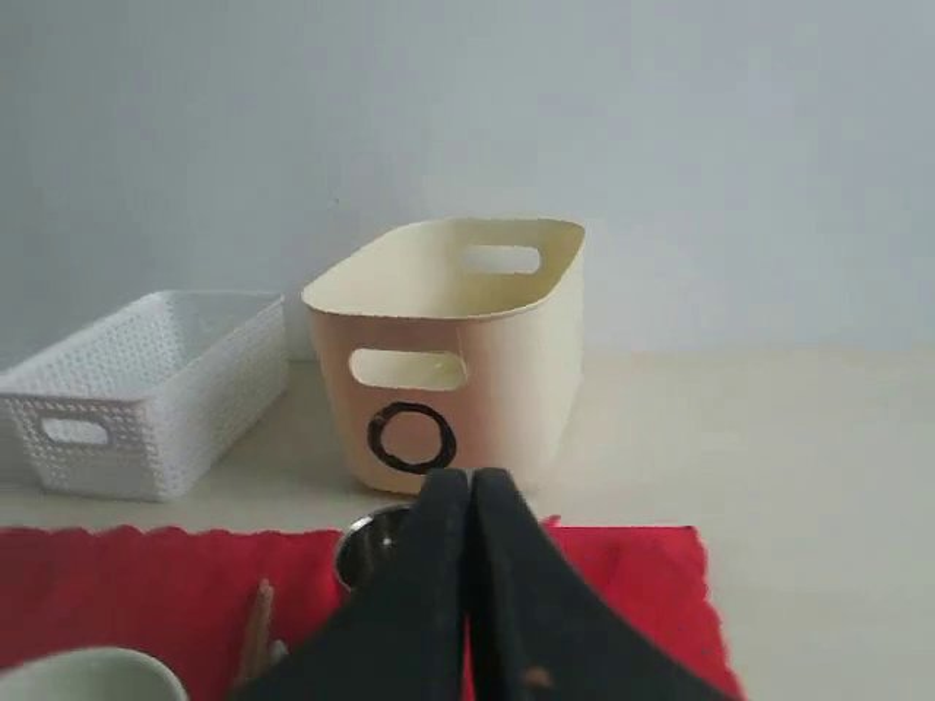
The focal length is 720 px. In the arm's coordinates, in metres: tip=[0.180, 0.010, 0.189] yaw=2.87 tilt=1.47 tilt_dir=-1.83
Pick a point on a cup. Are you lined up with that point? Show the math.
Cup: at (368, 548)
Going straight down, the gripper lands: below the image
Error right in the image ≈ -0.069 m
Error up in the image ≈ 0.177 m
Image right, in the arm's axes = (cos(yaw), sin(yaw)) = (cos(2.87), sin(2.87)) = (-0.963, 0.268)
Image up, in the arm's axes = (-sin(yaw), cos(yaw)) = (-0.268, -0.963)
Move = error right × image right + error up × image up = -0.069 × (-0.963, 0.268) + 0.177 × (-0.268, -0.963) = (0.019, -0.189) m
New position = tip + move = (0.180, 0.010) + (0.019, -0.189) = (0.199, -0.179) m
Distance to move = √(0.019² + (-0.189)²) = 0.190 m
Lined up (within 0.02 m)? 0.190 ≥ 0.02, so no
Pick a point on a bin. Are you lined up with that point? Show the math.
Bin: at (455, 343)
Going straight down, the gripper lands: below the image
Error right in the image ≈ -0.021 m
Error up in the image ≈ 0.299 m
Image right, in the arm's axes = (cos(yaw), sin(yaw)) = (cos(2.87), sin(2.87)) = (-0.963, 0.268)
Image up, in the arm's axes = (-sin(yaw), cos(yaw)) = (-0.268, -0.963)
Move = error right × image right + error up × image up = -0.021 × (-0.963, 0.268) + 0.299 × (-0.268, -0.963) = (-0.060, -0.294) m
New position = tip + move = (0.180, 0.010) + (-0.060, -0.294) = (0.120, -0.284) m
Distance to move = √((-0.060)² + (-0.294)²) = 0.300 m
Lined up (within 0.02 m)? 0.300 ≥ 0.02, so no
